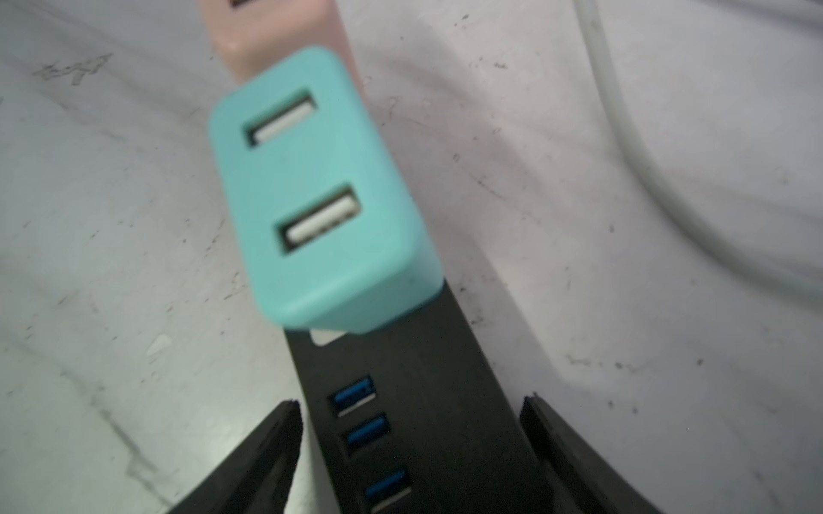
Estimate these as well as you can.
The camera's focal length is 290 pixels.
If I want the fingers aimed exactly at the teal charger plug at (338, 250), how do I shift them without going forward? (in centimeters) A rough figure will do. 1 left, 7 up
How close are the fingertips to the black power strip at (424, 445), distance-wise? (in centimeters) A rough figure will do. 2
